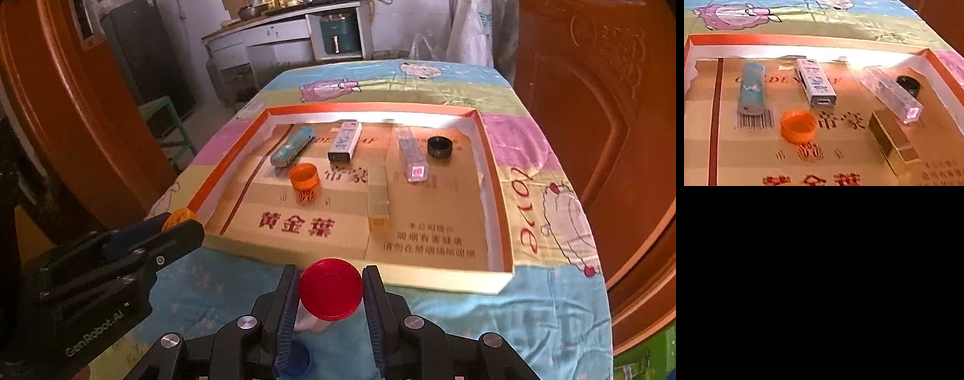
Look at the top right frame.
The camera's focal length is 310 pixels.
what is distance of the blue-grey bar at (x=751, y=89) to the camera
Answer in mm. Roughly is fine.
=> 280
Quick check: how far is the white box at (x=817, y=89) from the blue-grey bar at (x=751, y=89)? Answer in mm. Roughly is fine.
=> 62
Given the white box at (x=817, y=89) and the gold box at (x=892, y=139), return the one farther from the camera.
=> white box
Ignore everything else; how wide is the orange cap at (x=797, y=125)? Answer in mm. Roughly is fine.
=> 32
